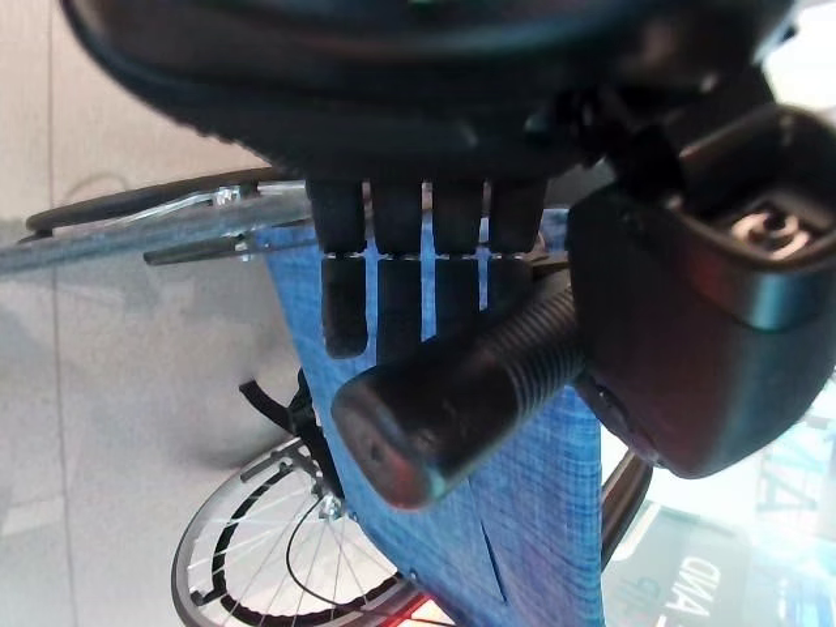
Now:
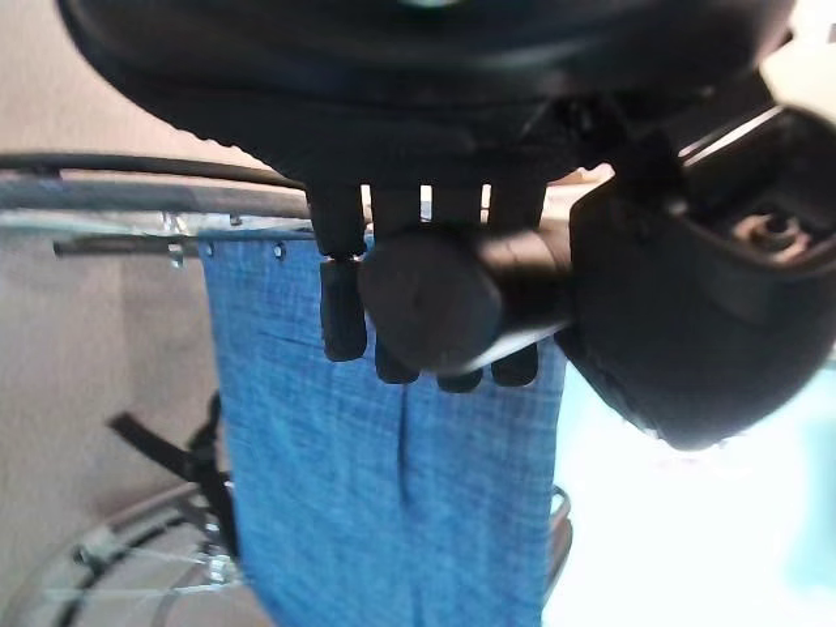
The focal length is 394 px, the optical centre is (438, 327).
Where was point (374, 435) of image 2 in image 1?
hidden
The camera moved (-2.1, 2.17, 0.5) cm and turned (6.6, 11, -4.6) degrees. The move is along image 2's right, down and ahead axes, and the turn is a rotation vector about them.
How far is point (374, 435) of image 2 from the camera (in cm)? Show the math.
Same point in image 1: hidden, so can't triangulate
Depth ≈ 26.1 cm
